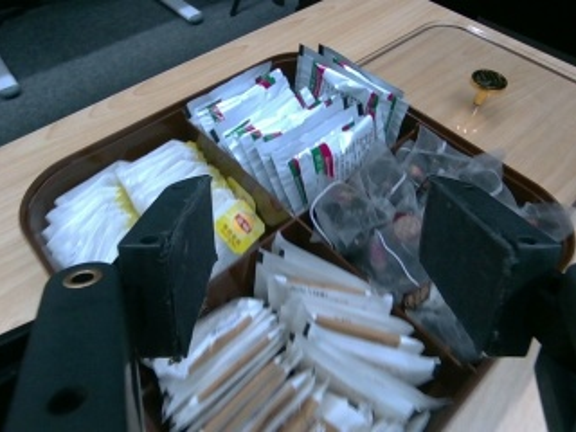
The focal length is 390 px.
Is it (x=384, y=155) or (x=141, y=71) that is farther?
(x=141, y=71)

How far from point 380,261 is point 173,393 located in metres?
0.122

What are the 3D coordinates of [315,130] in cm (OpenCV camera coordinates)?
(1.9, -5.9, 26.9)

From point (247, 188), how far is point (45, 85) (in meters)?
1.646

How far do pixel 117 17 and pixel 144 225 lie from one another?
215.3cm

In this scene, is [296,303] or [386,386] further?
[296,303]

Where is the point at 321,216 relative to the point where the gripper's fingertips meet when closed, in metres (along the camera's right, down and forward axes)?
(0.008, -0.002, 0.113)

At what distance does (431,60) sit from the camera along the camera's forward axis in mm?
430

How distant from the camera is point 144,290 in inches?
2.94

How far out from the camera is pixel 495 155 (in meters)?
0.238

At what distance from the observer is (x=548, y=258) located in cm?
7.3

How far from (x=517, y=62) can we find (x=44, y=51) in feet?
6.144

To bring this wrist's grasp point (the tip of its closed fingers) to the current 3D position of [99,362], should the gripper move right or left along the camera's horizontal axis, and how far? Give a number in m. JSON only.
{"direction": "left", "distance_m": 0.037}

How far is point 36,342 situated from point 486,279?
0.082 metres

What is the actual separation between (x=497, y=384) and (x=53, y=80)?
1819 mm

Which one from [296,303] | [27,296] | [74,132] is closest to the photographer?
[296,303]

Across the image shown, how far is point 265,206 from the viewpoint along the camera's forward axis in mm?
260

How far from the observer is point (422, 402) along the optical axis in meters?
0.178

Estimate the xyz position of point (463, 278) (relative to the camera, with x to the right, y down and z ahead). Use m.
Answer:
(0.041, 0.015, 0.091)

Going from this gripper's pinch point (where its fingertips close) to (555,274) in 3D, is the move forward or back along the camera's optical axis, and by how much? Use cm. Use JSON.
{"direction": "back", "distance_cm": 3.8}

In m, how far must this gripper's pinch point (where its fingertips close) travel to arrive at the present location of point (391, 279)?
0.108

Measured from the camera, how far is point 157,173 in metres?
0.271

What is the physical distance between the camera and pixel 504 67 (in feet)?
1.395

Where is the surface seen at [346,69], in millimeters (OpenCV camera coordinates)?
(44, -110, 291)

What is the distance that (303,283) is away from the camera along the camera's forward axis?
214mm

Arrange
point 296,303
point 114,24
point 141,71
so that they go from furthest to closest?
point 114,24, point 141,71, point 296,303

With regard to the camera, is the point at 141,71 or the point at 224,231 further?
the point at 141,71
